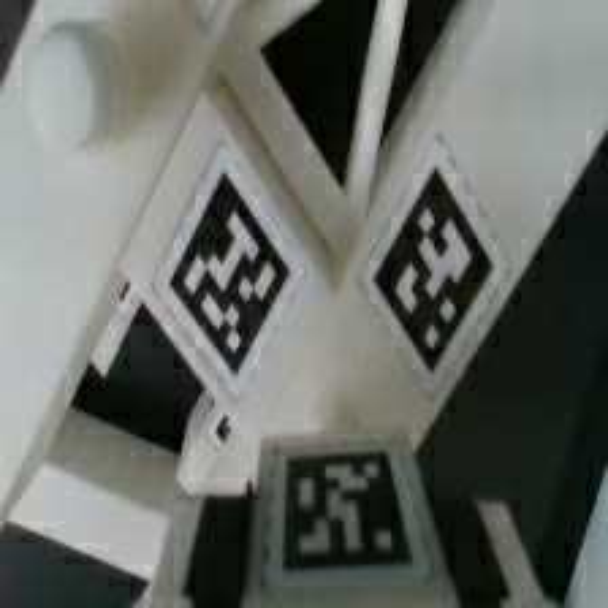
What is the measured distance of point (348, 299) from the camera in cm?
10.1

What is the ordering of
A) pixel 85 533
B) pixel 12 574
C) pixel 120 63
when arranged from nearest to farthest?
pixel 120 63, pixel 85 533, pixel 12 574

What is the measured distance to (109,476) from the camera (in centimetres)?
18.6

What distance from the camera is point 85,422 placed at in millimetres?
197

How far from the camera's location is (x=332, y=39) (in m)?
0.166

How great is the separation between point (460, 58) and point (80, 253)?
0.088m

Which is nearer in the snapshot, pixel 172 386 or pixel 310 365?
pixel 310 365

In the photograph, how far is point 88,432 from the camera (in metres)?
0.194

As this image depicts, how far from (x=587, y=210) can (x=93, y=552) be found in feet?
0.771

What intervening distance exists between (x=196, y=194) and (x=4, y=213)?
0.041 metres

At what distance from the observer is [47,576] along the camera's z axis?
0.713 feet

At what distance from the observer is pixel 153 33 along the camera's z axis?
90 mm

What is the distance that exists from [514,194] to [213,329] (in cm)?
7.2

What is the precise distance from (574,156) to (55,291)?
11.8 cm

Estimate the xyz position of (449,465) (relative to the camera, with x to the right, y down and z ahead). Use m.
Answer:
(0.071, 0.047, 0.215)

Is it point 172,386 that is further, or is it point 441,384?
point 172,386

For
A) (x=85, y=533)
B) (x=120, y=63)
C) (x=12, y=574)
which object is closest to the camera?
(x=120, y=63)

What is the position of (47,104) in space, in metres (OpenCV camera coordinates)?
(-0.046, -0.019, 0.076)

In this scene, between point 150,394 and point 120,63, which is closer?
point 120,63

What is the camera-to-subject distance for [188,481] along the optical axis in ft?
0.602

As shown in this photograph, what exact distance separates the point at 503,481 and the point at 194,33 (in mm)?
195

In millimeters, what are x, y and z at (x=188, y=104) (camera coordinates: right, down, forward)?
(-26, -24, 93)

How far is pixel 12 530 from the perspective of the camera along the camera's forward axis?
0.693 ft
